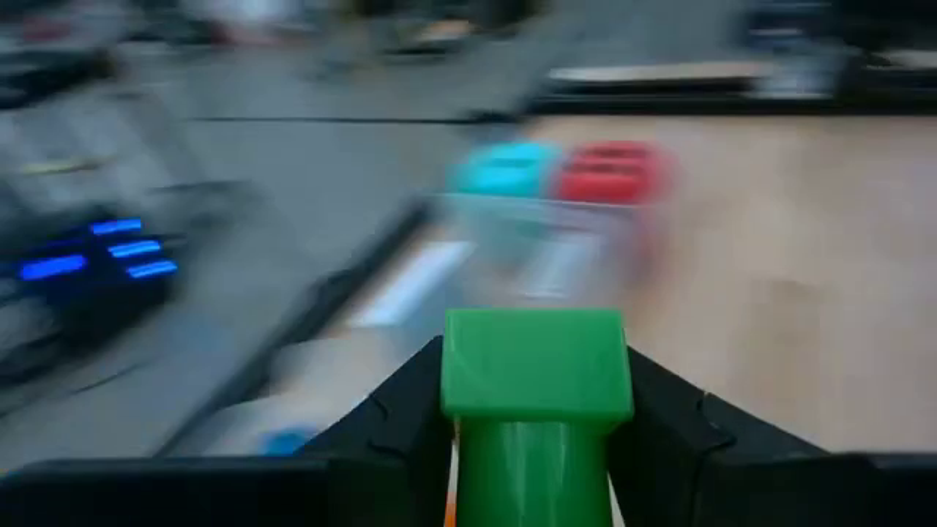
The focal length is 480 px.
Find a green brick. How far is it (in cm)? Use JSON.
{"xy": [538, 384], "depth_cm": 7.7}
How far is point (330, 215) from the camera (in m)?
2.412
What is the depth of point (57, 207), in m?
2.027
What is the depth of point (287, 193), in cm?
273.4
